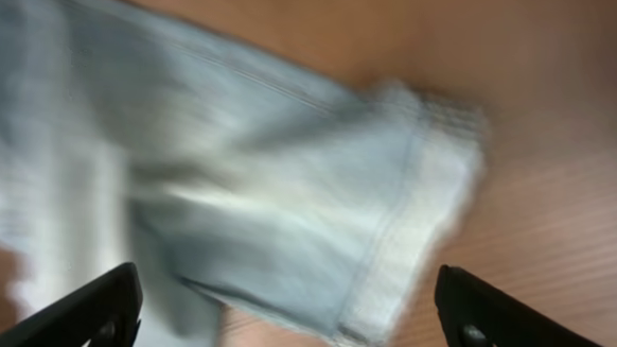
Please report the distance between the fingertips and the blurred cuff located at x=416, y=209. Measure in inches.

6.3

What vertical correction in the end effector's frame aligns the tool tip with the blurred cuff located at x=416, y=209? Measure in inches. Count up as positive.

-2.3

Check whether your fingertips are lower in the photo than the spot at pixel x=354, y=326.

no

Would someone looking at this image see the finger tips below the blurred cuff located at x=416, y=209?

yes

